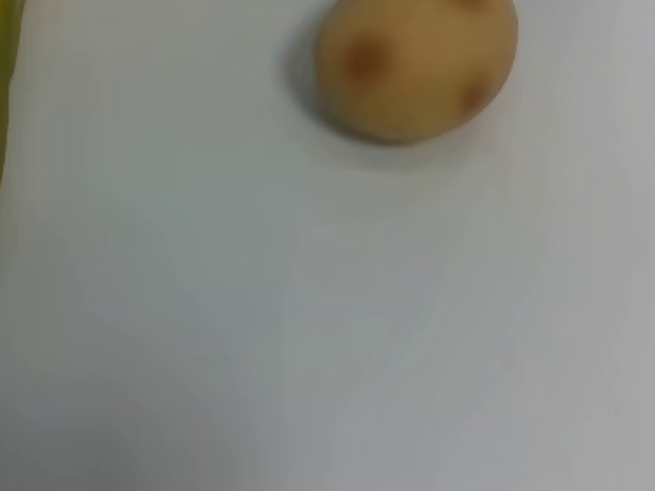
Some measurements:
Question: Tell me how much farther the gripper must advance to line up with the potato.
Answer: 24.7 centimetres

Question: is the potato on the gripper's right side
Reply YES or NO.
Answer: YES

